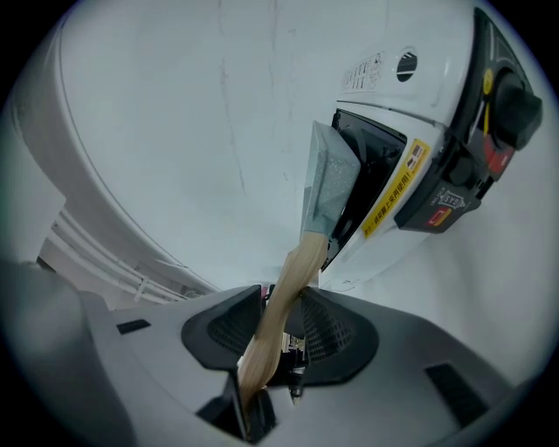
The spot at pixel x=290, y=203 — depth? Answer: The camera is 44.4 cm from the spot at pixel x=290, y=203.
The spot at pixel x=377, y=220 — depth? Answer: The camera is 8.8 cm from the spot at pixel x=377, y=220.
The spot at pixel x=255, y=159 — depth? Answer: The camera is 33.6 cm from the spot at pixel x=255, y=159.
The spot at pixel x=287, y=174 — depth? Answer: The camera is 36.0 cm from the spot at pixel x=287, y=174.
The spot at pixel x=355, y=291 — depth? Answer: The camera is 23.9 cm from the spot at pixel x=355, y=291.
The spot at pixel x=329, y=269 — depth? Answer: The camera is 18.5 cm from the spot at pixel x=329, y=269.
